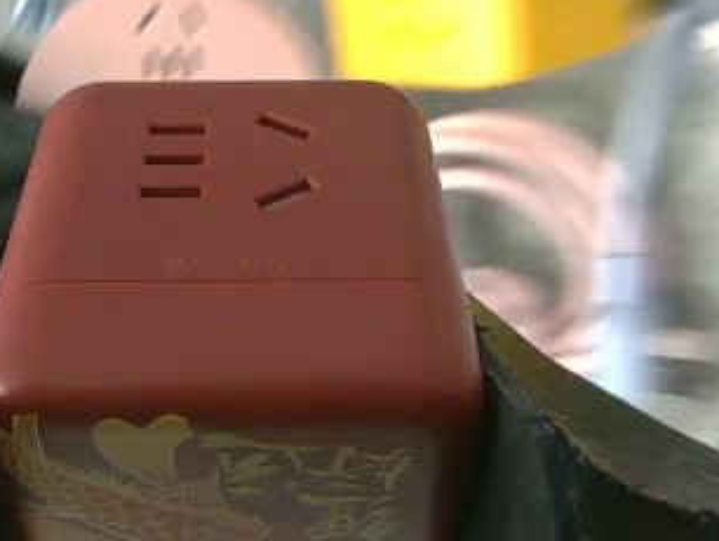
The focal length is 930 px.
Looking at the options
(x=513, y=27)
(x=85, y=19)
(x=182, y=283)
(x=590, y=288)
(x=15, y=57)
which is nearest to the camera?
(x=182, y=283)

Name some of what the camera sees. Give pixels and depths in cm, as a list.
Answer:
- dark red cube socket [226,325]: 9.7 cm

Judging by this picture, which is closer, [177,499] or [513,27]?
[177,499]

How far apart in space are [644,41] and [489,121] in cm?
6.9

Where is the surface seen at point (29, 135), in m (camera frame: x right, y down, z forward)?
(-0.097, -0.040, 0.262)

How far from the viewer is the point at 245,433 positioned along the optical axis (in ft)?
0.316

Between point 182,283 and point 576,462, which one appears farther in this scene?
point 182,283

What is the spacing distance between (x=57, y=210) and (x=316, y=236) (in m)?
0.031

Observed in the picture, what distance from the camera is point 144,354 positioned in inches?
3.71

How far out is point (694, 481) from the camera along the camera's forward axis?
72 millimetres

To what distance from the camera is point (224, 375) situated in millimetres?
94

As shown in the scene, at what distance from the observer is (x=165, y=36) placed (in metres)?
0.272

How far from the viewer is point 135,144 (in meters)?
0.117

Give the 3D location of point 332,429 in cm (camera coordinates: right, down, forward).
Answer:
(-0.3, 1.6, 9.7)

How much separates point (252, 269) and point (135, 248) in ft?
0.046

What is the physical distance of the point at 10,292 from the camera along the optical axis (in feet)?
0.326

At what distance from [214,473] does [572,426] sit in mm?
38

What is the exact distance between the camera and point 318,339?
9.7 centimetres
